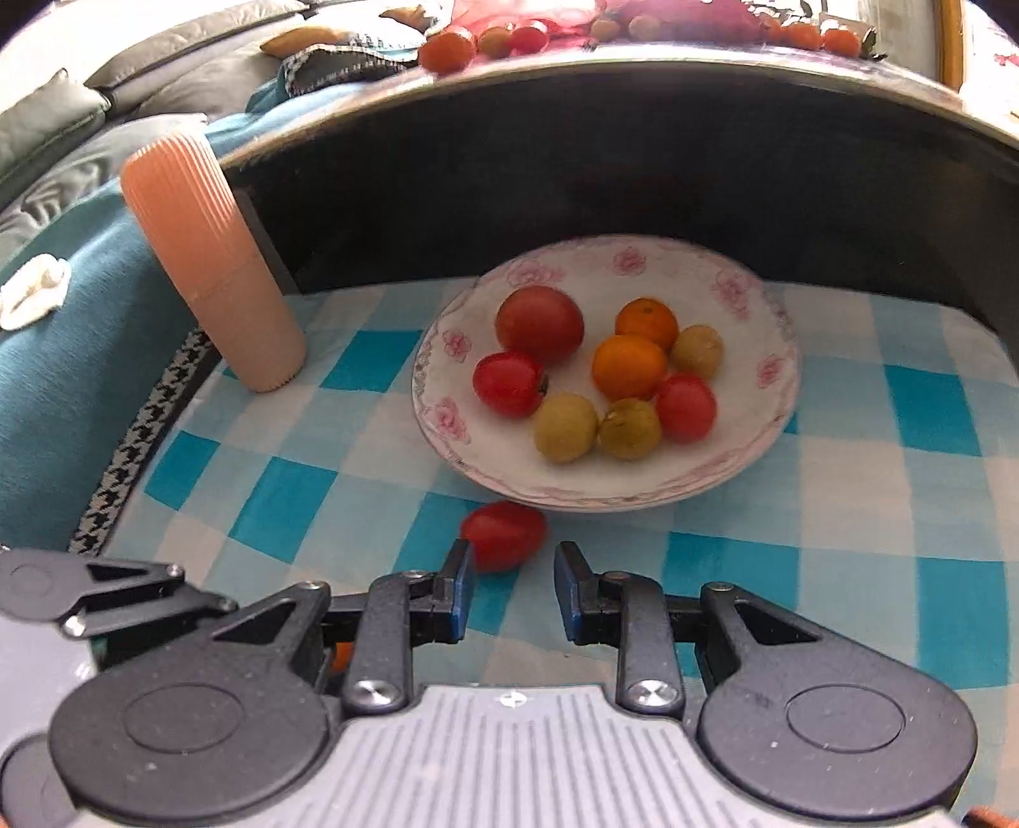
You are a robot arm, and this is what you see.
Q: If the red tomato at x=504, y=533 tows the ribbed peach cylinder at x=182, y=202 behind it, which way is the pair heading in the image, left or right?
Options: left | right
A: right
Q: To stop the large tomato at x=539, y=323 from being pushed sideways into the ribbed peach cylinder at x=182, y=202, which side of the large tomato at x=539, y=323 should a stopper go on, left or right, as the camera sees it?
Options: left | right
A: left
